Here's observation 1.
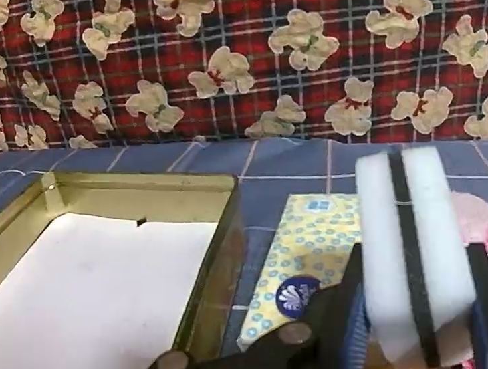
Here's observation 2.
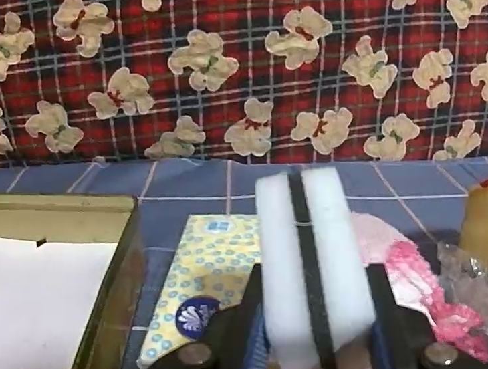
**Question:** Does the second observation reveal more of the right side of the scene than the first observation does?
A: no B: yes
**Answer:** B

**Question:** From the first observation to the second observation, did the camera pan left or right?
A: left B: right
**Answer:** B

